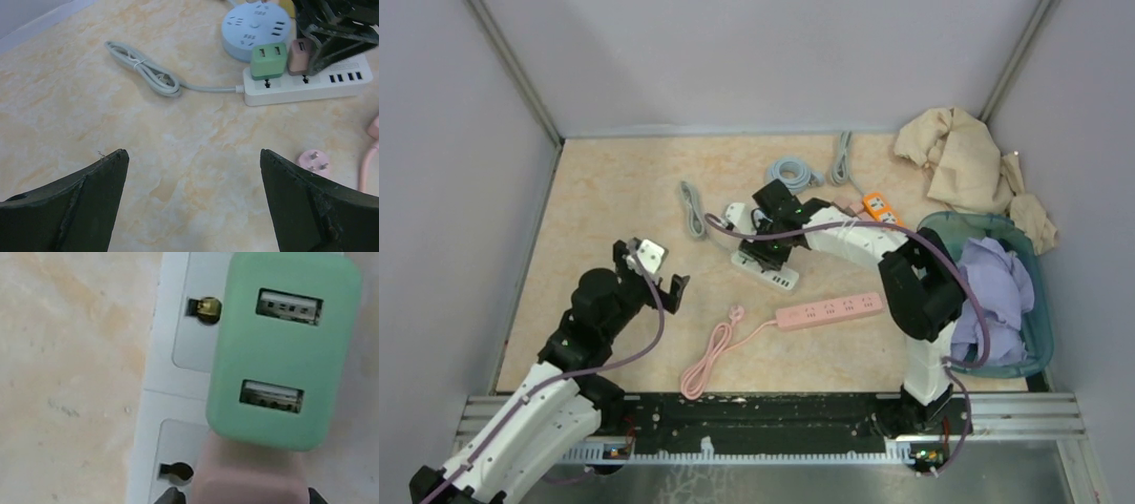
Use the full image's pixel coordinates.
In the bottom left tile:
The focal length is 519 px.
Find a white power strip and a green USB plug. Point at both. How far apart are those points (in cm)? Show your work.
White power strip: pixel (195, 289), depth ≈ 14.4 cm
Green USB plug: pixel (284, 347), depth ≈ 10.5 cm
Difference in the image plane ≈ 3.2 cm
Depth difference = 14.4 - 10.5 = 3.9 cm
Distance = √(difference in the image plane² + depth difference²) = √(3.2² + 3.9²) = 5.0 cm
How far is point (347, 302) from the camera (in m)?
0.103
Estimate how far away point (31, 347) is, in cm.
17.2
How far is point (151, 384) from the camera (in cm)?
15.2
